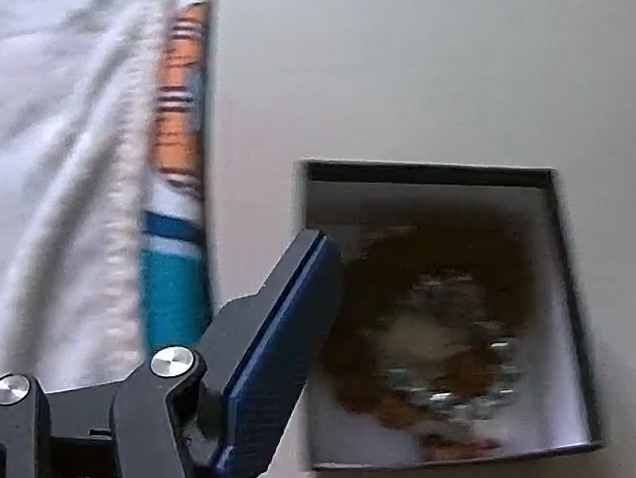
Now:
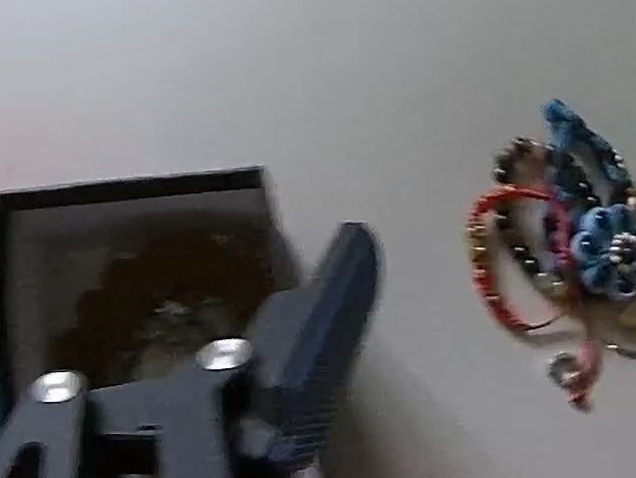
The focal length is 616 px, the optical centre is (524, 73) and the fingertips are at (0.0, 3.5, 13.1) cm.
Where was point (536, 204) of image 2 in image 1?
out of view
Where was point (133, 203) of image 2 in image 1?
[404, 186]
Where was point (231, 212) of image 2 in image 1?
[497, 205]
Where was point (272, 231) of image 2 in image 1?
[545, 225]
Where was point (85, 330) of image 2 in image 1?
[345, 296]
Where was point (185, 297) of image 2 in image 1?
[443, 275]
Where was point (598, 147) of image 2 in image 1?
out of view
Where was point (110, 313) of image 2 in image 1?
[372, 283]
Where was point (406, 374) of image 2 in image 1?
[609, 353]
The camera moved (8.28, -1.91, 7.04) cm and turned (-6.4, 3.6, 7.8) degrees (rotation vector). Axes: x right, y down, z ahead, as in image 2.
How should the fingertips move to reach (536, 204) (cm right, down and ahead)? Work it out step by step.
Same point in image 1: out of view, so can't triangulate
Depth ≈ 26.1 cm
Right of the camera = (x - centre x) * depth / focal length = (536 - 524) * 26.1 / 616 = 0.5 cm
Down from the camera = (y - centre y) * depth / focal length = (204 - 73) * 26.1 / 616 = 5.6 cm
Offset = (right, down, depth) - fingertips = (0.5, 5.6, 26.1) - (0.0, 3.5, 13.1) = (0.5, 2.1, 13.0) cm
Between the fingers? no
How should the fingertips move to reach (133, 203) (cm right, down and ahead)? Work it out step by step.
Same point in image 1: (404, 186)
Lens distortion: too large to triangulate
Depth ≈ 17.2 cm
Right of the camera ≈ -13.0 cm
Down from the camera ≈ 4.3 cm
Offset = (right, down, depth) - fingertips = (-13.0, 4.3, 17.2) - (0.0, 3.5, 13.1) = (-13.0, 0.8, 4.1) cm
Between the fingers? no
